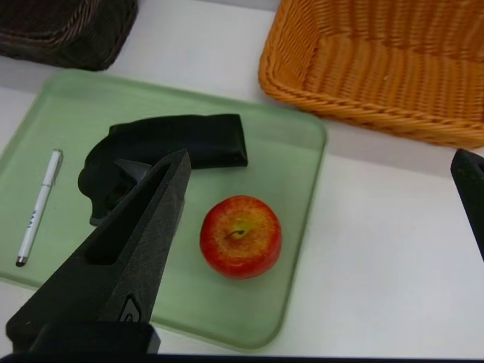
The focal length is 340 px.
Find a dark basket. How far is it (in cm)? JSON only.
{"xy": [65, 29], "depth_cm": 37.1}
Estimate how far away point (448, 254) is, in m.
0.363
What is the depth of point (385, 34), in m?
0.445
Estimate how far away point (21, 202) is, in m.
0.399
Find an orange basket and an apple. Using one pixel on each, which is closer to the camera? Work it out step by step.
Orange basket: pixel (417, 61), depth ≈ 44.3 cm
Apple: pixel (241, 238), depth ≈ 30.6 cm
Depths: 30.6 < 44.3
Answer: apple
